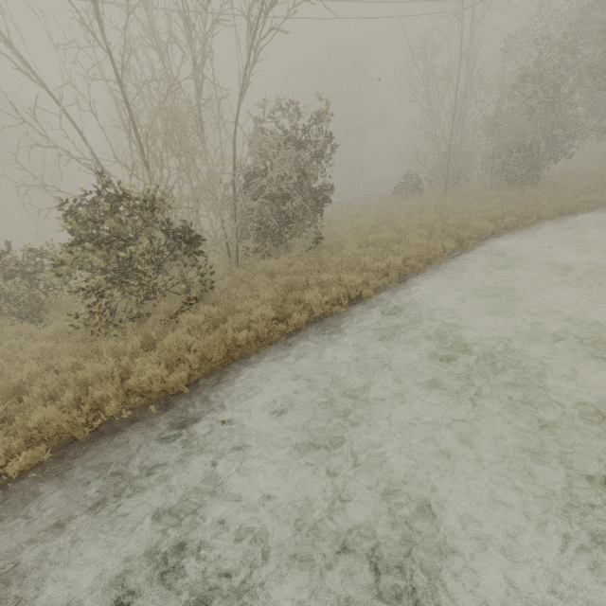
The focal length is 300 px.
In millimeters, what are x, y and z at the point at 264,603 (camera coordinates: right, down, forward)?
(-356, 2789, 2811)

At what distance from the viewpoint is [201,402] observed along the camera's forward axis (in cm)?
517

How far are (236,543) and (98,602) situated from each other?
1338 millimetres

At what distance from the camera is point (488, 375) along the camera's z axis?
16.8ft

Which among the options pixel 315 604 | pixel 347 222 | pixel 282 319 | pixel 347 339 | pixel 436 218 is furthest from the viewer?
pixel 347 222

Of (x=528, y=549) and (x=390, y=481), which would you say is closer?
(x=528, y=549)

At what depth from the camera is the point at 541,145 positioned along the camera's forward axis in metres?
17.1

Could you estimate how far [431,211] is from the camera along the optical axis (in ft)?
52.4

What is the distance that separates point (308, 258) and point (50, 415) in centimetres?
781

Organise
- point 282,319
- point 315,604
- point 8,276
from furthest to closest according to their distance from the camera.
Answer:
point 8,276, point 282,319, point 315,604

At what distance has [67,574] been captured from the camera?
3150 mm

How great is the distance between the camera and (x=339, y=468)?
12.8 feet

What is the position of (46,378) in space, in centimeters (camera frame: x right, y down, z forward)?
(-489, 144, 579)

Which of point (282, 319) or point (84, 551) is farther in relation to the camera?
point (282, 319)

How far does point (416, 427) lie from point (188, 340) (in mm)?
4510

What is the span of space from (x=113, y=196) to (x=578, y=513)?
31.0 ft

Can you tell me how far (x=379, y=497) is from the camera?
356cm

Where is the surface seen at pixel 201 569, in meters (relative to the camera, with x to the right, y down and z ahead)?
(-1.03, 2.71, 3.08)

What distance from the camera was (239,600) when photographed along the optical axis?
2834mm

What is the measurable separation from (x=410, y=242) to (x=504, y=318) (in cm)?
476

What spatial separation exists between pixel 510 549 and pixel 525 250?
382 inches

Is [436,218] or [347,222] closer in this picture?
[436,218]

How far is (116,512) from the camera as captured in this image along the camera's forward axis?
12.0ft
